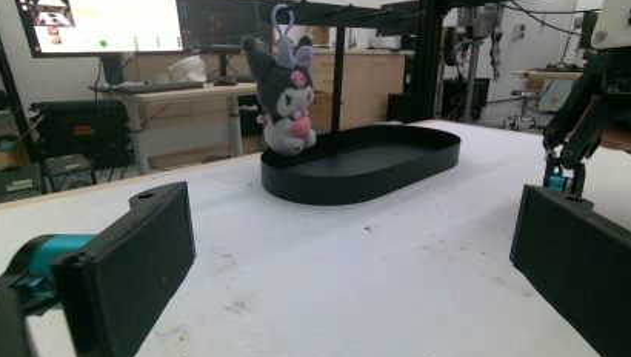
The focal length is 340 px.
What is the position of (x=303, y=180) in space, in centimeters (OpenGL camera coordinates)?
(-1.1, -0.2, -32.0)

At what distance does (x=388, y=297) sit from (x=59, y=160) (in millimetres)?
1815

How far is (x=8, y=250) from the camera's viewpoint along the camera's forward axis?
0.837 feet

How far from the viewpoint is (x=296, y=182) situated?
0.32 m

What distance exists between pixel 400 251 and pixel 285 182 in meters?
0.13

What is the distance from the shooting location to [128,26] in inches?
58.27

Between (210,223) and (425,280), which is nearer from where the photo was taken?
(425,280)

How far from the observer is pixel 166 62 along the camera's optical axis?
1817 millimetres

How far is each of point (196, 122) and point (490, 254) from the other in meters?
2.03

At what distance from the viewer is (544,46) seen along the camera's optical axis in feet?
14.32

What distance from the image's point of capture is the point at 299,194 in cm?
32.7

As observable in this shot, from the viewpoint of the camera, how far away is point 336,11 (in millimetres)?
392

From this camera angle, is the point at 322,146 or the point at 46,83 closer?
the point at 322,146

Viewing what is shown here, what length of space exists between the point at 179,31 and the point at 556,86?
402.1 centimetres

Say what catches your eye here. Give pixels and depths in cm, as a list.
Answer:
- tray (377, 159): 47.2 cm

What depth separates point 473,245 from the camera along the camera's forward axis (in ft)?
0.84

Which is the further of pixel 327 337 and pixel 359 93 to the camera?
pixel 359 93

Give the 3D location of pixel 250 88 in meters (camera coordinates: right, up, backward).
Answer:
(-0.322, 0.443, -1.646)
